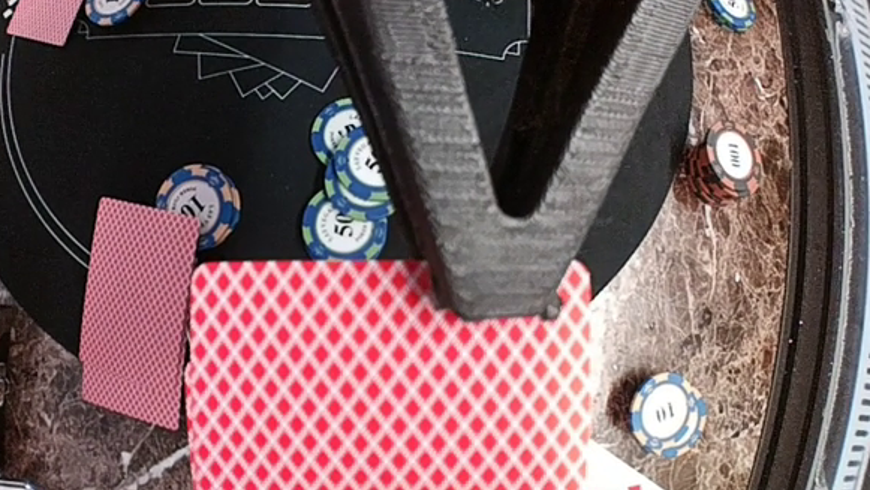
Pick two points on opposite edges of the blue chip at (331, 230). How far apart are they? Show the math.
True span ≈ 3.9 cm
Endpoints: (303, 218), (378, 251)
Span in the image = sqrt((378 - 303)^2 + (251 - 218)^2) = 82 px
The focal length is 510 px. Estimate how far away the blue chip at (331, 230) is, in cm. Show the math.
Depth = focal length * true span / span in the image = 510 * 3.9 / 82 = 24.3 cm
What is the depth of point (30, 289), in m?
0.24
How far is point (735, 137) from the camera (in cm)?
22.5
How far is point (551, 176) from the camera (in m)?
0.07
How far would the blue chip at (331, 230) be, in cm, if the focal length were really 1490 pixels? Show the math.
Depth = focal length * true span / span in the image = 1490 * 3.9 / 82 = 70.9 cm
